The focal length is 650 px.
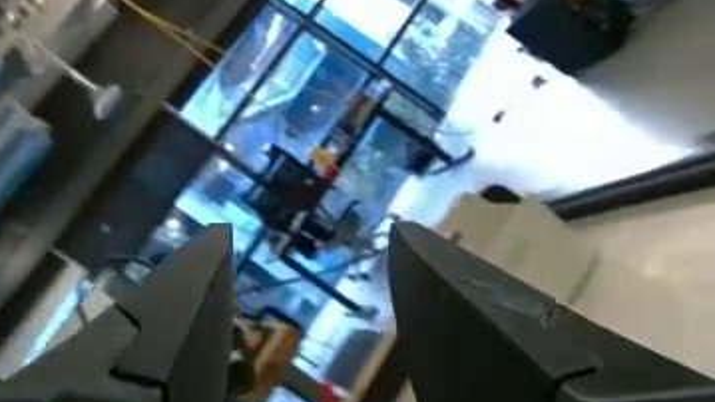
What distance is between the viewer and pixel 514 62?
4423 mm

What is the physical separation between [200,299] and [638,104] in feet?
9.81

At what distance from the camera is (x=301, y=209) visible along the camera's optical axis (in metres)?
4.25

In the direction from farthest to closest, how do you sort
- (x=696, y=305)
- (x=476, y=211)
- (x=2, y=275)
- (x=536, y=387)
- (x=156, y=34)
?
(x=156, y=34), (x=2, y=275), (x=476, y=211), (x=696, y=305), (x=536, y=387)

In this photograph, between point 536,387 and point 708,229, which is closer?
point 536,387

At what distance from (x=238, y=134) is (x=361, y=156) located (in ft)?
2.73

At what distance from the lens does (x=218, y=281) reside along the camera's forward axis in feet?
0.27

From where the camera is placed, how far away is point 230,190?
166.40 inches

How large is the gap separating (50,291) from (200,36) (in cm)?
195.3

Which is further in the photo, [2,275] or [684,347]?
[2,275]

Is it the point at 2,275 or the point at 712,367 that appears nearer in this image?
the point at 712,367

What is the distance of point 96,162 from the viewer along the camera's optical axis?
13.484 ft

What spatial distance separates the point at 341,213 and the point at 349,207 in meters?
0.07

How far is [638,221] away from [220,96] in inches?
155.46

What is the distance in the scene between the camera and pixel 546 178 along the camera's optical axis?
3154 mm

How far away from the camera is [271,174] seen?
4.23 metres

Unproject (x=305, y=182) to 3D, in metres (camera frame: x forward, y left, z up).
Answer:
(4.268, 0.348, 0.127)

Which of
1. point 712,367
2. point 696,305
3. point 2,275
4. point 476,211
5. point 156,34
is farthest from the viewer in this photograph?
point 156,34

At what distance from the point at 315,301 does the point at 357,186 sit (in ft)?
2.60

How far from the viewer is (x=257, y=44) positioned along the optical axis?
435.6 cm

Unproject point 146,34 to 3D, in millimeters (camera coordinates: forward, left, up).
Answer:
(4262, 1452, 1143)

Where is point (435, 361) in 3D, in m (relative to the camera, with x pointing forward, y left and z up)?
(0.090, -0.010, -0.021)

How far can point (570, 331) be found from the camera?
2.93 inches
